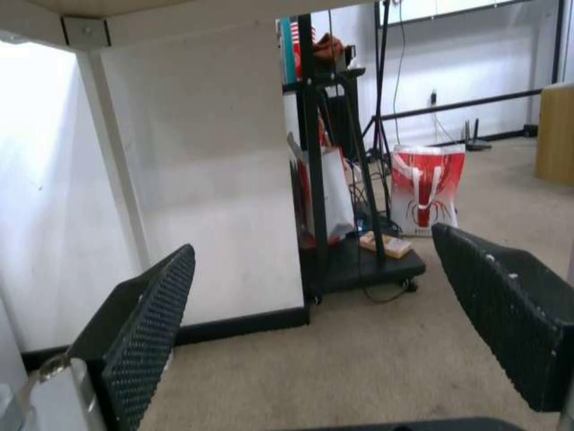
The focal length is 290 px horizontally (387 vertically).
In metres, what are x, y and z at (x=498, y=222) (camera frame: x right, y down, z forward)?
(1.007, -0.005, 1.391)

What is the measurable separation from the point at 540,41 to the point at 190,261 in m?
3.755

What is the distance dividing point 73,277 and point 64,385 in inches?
41.42

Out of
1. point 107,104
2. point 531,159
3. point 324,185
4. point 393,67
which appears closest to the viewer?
point 107,104

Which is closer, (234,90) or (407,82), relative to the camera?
(234,90)

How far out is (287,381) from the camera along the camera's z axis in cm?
78.5

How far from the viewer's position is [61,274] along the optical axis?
2.941 feet

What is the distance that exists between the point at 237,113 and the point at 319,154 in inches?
11.77

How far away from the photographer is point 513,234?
4.166 feet

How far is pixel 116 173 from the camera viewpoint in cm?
75.9

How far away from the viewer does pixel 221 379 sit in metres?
0.826

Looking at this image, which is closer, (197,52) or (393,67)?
(197,52)

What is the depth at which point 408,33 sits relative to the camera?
2711mm

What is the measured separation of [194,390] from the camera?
809 millimetres

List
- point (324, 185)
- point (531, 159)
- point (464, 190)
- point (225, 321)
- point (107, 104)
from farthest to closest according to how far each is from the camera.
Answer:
point (531, 159), point (464, 190), point (324, 185), point (225, 321), point (107, 104)

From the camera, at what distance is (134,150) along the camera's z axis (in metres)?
0.813

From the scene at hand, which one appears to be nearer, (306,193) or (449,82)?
(306,193)

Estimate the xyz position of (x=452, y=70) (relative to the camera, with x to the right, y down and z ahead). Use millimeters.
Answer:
(1589, -1113, 2811)

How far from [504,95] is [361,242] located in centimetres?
246.2

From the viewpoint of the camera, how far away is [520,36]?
2.742 meters

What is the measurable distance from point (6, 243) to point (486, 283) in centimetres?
119.7

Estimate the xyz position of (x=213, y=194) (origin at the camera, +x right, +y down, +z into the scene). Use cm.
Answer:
(-21.9, -6.2, 85.4)

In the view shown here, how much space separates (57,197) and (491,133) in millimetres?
3524
